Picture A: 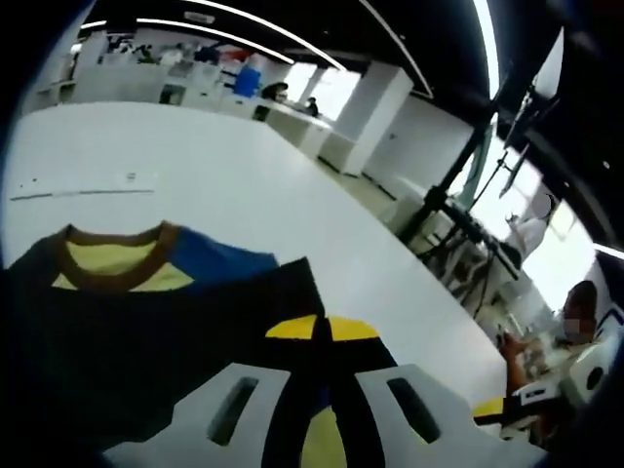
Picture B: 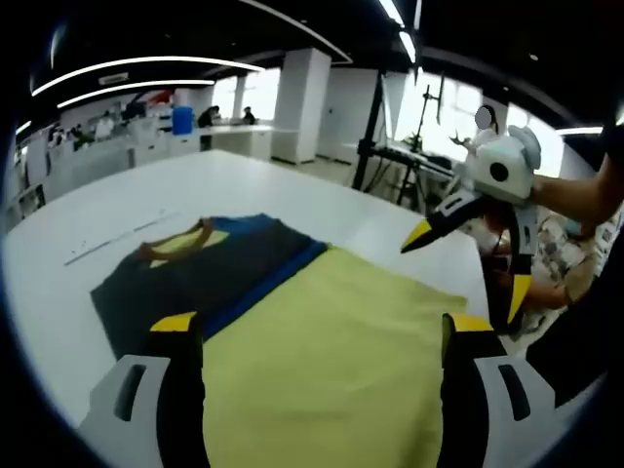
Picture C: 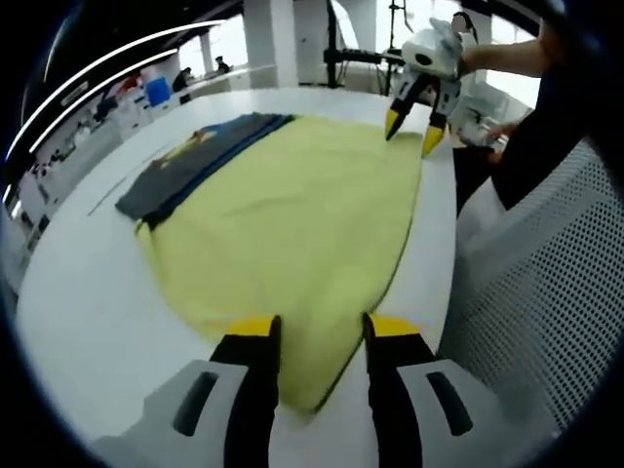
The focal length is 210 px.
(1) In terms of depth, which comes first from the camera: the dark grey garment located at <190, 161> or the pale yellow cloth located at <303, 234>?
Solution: the pale yellow cloth
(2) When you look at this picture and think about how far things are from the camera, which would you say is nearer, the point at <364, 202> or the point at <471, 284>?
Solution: the point at <471, 284>
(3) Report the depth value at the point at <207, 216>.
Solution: approximately 19 cm
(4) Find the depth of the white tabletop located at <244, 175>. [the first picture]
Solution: approximately 34 cm
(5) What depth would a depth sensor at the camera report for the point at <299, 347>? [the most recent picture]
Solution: approximately 11 cm
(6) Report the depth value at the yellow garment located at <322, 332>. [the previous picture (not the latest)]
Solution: approximately 20 cm
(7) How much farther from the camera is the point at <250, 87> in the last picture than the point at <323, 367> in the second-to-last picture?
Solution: 234 cm
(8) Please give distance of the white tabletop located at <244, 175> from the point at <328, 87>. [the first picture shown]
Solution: approximately 582 cm
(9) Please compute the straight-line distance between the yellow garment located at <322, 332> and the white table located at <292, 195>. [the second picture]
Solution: approximately 37 cm
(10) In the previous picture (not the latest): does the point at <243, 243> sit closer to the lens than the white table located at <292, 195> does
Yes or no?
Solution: yes
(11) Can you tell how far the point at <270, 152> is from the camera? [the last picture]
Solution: approximately 27 cm
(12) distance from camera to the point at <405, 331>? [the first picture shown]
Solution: approximately 22 cm
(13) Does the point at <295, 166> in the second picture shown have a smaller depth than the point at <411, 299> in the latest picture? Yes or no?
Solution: no
